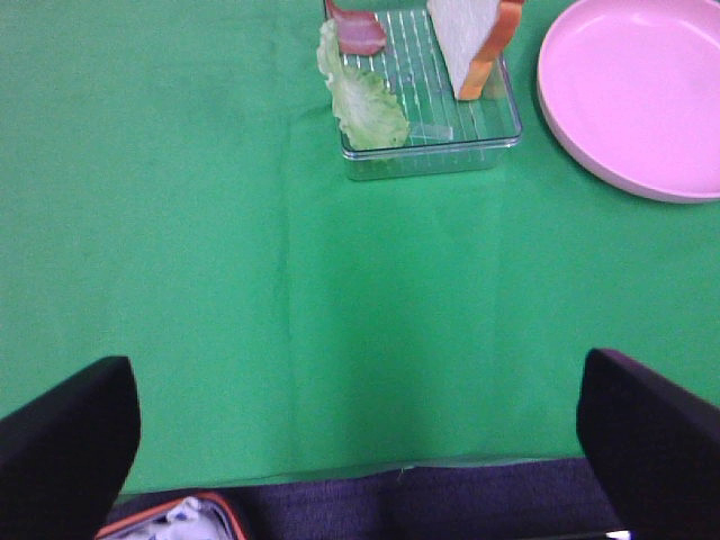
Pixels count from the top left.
The spot at pixel column 68, row 324 closer than 30 inches to the lens? (yes/no)
yes

Give me the range from the camera to the spot at pixel column 398, row 35. Answer in inches. Use a full sentence.
The picture puts the spot at pixel column 398, row 35 at a depth of 19.4 inches.

How far off is the spot at pixel column 248, row 356 from whoever took this picture? Answer in inches. Use a full sentence.
In this image, the depth of the spot at pixel column 248, row 356 is roughly 15.2 inches.

What's farther from the viewpoint: the spot at pixel column 210, row 347 or the spot at pixel column 411, row 138? Use a full sentence.
From the camera's viewpoint, the farther of the spot at pixel column 210, row 347 and the spot at pixel column 411, row 138 is the spot at pixel column 411, row 138.

Camera distance of the spot at pixel column 657, row 195? Answer in inches. Use a full sentence.
In this image, the depth of the spot at pixel column 657, row 195 is roughly 16.4 inches.

